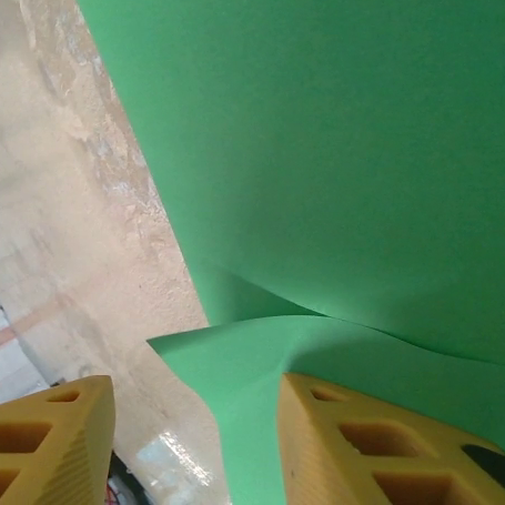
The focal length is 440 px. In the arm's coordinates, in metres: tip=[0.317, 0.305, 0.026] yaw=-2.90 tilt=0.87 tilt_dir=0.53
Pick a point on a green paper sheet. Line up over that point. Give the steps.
Green paper sheet: pixel (233, 365)
Spot straight below the gripper: (226, 371)
Offset right in the picture ~ 0.000 m
Offset up in the picture ~ 0.002 m
Picture right, in the arm's axes = (cos(yaw), sin(yaw)) = (cos(-2.90), sin(-2.90)) = (-0.971, -0.239)
Picture up, in the arm's axes = (-sin(yaw), cos(yaw)) = (0.239, -0.971)
Move = offset right * picture right + offset up * picture up = 0.000 * (-0.971, -0.239) + 0.002 * (0.239, -0.971) = (0.000, -0.002) m
Goal = tip + move = (0.317, 0.305) + (0.000, -0.002) = (0.317, 0.303) m
Length of the move = sqrt(0.000**2 + (-0.002)**2) = 0.002 m
Lined up to begin with (within 0.02 m)? 0.002 < 0.02, so yes
